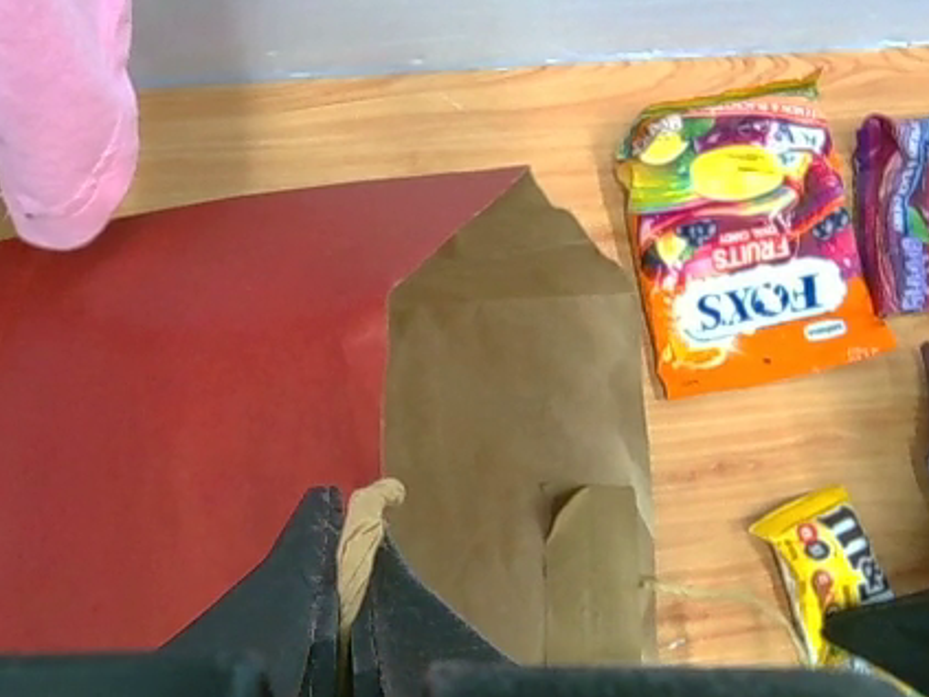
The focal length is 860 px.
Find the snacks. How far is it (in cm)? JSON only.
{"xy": [750, 247], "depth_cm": 48.2}
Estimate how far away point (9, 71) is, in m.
0.238
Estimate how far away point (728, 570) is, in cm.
46.2
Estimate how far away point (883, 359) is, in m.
0.497
